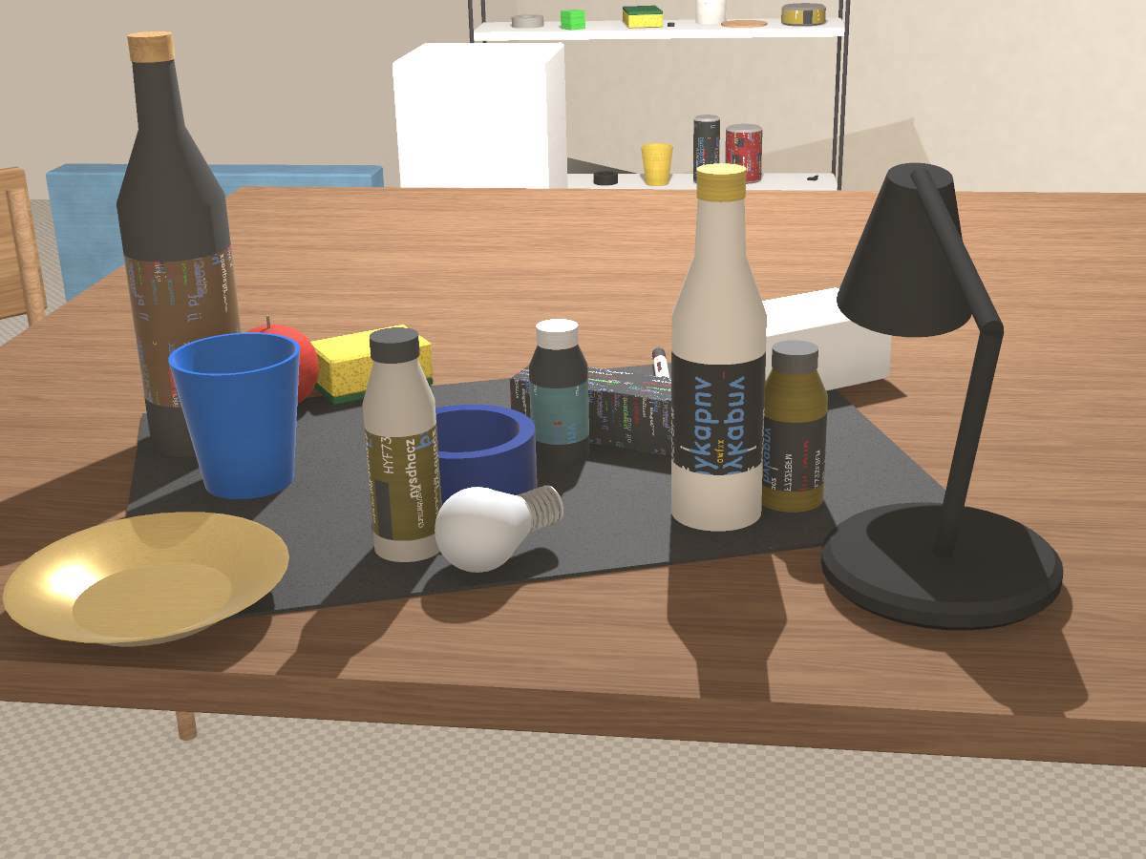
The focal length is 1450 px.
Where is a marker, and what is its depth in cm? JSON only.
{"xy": [660, 363], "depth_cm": 121.1}
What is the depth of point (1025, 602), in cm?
82.0
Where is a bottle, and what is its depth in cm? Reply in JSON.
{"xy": [718, 366], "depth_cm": 90.1}
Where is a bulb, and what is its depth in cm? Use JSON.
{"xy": [492, 524], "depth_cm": 87.2}
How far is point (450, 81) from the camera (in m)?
2.194
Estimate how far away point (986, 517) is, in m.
0.913
